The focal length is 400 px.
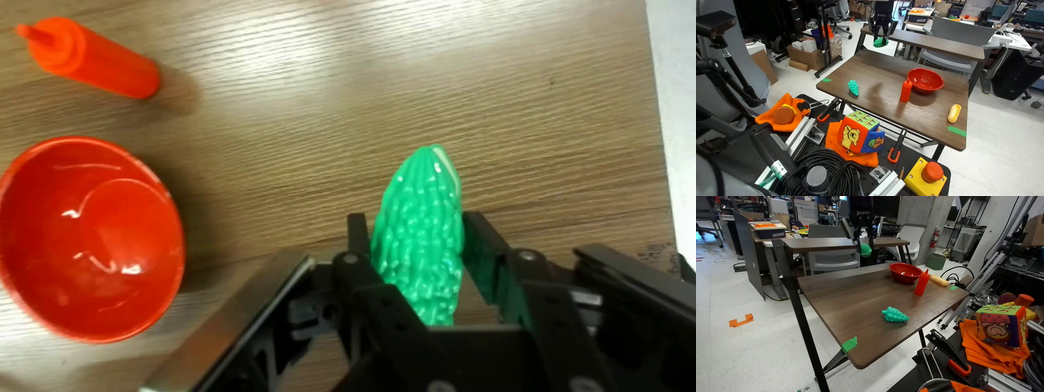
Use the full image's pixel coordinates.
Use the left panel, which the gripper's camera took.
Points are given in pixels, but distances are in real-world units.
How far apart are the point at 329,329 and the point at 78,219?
0.32 metres

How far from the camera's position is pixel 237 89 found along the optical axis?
0.32 meters

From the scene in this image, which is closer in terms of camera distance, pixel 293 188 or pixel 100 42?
pixel 100 42

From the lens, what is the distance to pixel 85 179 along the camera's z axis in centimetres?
33.0

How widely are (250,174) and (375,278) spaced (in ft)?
0.77

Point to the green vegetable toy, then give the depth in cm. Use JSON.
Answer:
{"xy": [423, 245], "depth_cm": 15.4}

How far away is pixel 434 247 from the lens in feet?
0.51

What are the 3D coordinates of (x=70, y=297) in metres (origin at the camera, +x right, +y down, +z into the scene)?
(-0.230, 0.083, 0.329)

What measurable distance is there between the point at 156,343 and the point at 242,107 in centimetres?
22.4

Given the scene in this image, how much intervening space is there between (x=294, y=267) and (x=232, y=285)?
0.25 metres

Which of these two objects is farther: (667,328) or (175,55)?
(175,55)

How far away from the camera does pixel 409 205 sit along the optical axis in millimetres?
159

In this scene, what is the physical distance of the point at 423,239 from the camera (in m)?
0.15

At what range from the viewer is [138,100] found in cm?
33.2

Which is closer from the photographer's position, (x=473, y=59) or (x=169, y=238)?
(x=473, y=59)

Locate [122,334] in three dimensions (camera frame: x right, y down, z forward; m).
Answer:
(-0.172, 0.104, 0.302)

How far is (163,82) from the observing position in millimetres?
328

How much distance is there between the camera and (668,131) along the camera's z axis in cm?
28.9
